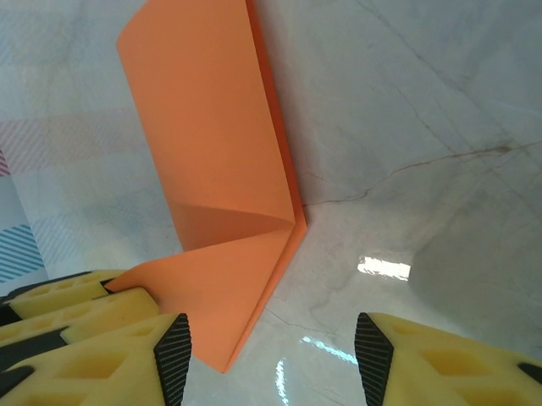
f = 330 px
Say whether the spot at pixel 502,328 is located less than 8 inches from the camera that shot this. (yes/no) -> Yes.
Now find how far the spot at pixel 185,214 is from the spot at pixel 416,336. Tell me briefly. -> Just about 5.0 inches.
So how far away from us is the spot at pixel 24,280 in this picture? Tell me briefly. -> The depth is 22.7 inches.
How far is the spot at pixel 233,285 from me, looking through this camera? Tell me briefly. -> The camera is 5.7 inches from the spot at pixel 233,285.
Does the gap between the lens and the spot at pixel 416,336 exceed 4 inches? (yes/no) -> No.
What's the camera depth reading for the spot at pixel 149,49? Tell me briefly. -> Roughly 5.8 inches.
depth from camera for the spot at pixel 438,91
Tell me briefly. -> Roughly 3.1 inches from the viewpoint.
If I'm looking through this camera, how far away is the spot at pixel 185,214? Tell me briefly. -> Somewhere near 6.8 inches.
